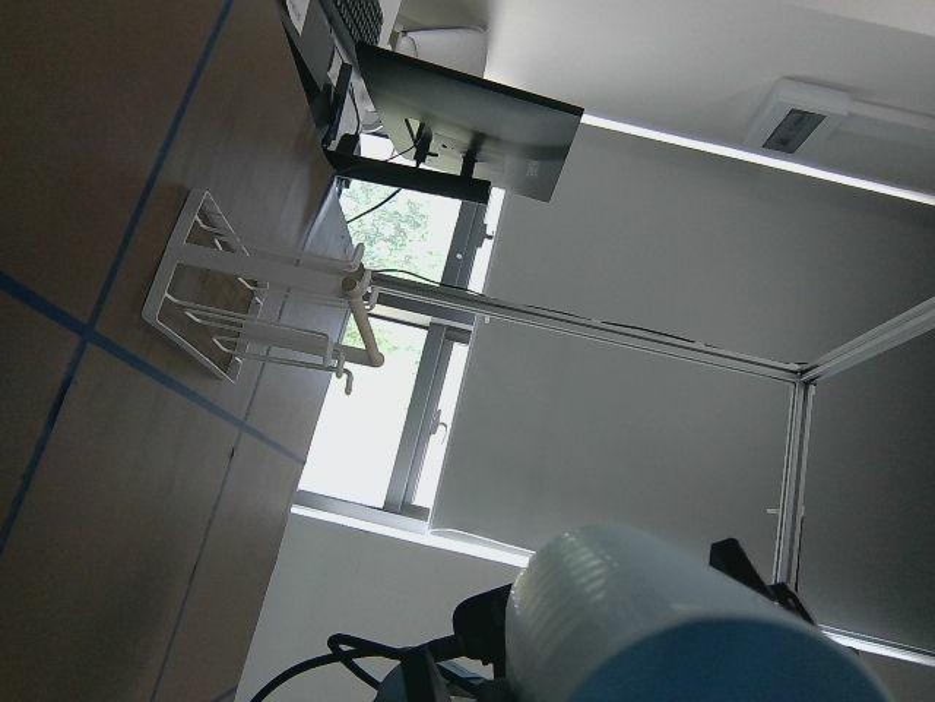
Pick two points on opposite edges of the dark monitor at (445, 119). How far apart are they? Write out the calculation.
True size: about 31.1 cm
Opposite edges: (371, 97), (565, 155)
Size in pixels = sqrt((565 - 371)^2 + (155 - 97)^2) = 202 px
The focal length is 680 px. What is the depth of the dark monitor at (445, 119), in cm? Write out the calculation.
Depth = focal length * true size / size in pixels = 680 * 31.1 / 202 = 104.7 cm
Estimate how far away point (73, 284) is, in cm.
49.0
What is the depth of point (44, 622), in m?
0.547
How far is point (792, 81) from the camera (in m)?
2.313
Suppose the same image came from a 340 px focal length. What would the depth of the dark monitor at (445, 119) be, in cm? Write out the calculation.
Depth = focal length * true size / size in pixels = 340 * 31.1 / 202 = 52.3 cm
